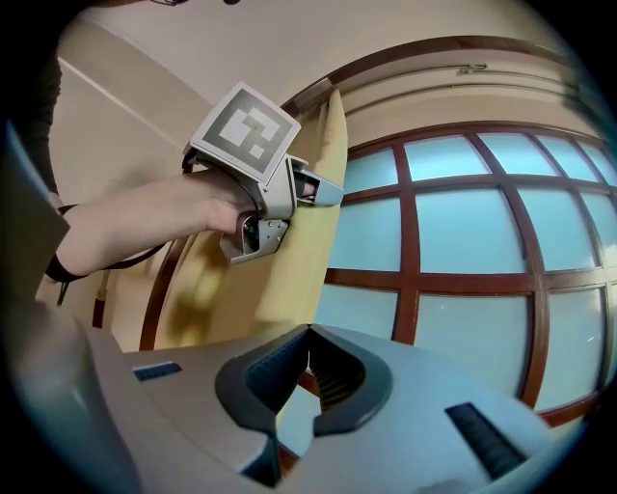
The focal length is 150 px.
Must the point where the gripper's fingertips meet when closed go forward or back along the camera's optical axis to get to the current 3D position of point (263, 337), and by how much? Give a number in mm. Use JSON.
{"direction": "back", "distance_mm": 24}

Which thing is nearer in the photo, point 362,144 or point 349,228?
point 349,228

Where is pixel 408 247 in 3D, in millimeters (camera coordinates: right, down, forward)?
(226, 7, 297)

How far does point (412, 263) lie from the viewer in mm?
278

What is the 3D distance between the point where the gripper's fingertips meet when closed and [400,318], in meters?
0.25

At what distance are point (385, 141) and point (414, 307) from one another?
0.61m

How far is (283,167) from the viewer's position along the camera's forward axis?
12.5 centimetres

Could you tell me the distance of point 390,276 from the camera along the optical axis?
11.62 inches

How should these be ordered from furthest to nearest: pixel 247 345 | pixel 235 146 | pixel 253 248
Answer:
pixel 253 248 > pixel 235 146 > pixel 247 345

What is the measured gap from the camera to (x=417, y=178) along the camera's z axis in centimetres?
34.7

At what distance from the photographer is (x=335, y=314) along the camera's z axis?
0.33m

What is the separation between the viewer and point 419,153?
375 millimetres

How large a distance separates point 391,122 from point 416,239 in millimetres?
635

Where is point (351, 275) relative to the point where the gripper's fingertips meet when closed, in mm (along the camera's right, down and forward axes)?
(110, 25, 245)

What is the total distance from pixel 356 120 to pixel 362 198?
0.67 metres

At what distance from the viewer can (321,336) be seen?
85 millimetres

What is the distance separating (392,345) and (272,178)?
0.497 feet

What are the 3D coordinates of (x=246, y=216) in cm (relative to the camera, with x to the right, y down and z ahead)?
(-6.7, -2.9, 14.2)

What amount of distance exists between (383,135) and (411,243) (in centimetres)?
52.5

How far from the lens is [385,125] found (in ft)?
1.74

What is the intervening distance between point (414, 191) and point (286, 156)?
15.13 inches

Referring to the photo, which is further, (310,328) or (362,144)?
(362,144)

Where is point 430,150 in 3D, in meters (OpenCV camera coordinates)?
(0.405, -0.315, 0.353)

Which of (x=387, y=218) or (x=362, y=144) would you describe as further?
(x=362, y=144)

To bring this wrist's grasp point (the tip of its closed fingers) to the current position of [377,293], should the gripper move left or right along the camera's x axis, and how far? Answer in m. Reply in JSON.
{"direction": "right", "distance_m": 0.157}

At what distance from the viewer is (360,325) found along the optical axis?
289 mm

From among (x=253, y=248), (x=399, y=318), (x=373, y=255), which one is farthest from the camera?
(x=373, y=255)
